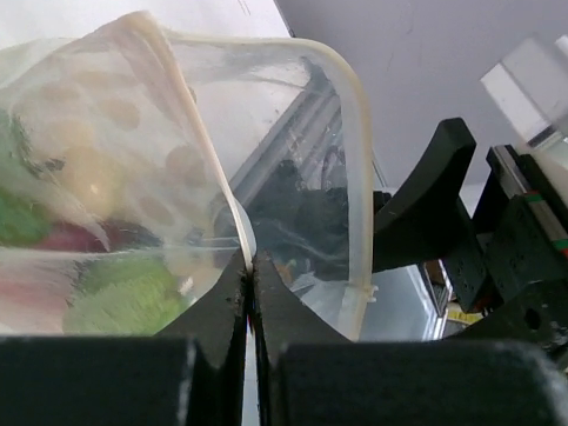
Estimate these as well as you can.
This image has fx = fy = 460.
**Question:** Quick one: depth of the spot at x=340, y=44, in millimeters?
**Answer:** Somewhere near 662 millimeters.

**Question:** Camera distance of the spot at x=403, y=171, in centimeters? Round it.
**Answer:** Its depth is about 77 centimeters.

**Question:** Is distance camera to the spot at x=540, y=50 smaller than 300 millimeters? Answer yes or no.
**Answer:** yes

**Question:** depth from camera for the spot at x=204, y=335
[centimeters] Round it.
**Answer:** Approximately 8 centimeters.

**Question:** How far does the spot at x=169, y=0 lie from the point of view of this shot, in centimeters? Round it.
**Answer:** It's about 45 centimeters away.

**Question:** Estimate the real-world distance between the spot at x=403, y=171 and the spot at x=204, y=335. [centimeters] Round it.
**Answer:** They're about 73 centimeters apart.

